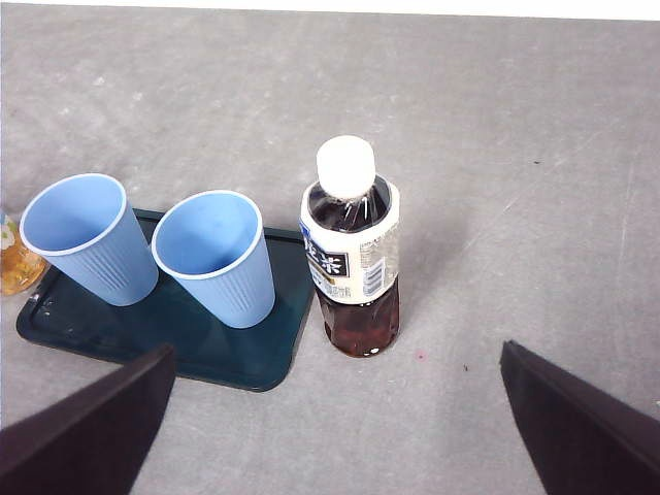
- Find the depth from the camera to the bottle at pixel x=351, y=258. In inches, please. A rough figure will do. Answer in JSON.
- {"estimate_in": 11}
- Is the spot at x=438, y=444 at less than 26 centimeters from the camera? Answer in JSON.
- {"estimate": false}
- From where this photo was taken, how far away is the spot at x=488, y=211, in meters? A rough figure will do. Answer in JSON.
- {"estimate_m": 0.47}
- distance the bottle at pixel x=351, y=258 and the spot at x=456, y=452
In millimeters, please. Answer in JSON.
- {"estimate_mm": 184}
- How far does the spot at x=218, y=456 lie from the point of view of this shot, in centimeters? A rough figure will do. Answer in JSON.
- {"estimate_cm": 36}
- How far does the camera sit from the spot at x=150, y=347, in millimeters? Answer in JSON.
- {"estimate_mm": 412}
